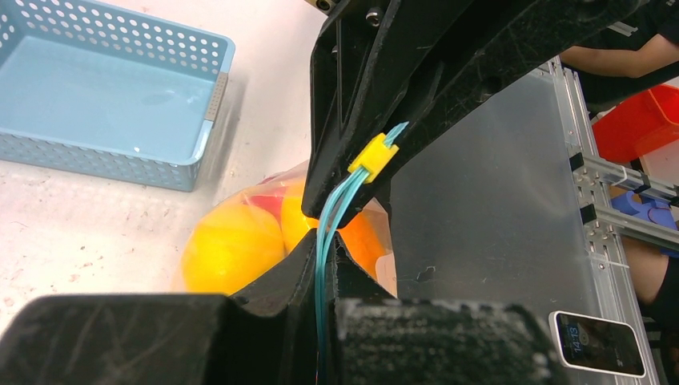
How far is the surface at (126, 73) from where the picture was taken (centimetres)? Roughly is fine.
About 49 cm.
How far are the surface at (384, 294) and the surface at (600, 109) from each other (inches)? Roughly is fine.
About 76 in.
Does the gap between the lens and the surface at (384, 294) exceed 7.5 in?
No.
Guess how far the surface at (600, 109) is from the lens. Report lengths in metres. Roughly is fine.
About 1.55 m.
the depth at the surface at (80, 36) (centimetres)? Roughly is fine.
About 47 cm.
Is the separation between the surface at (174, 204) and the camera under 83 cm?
Yes.
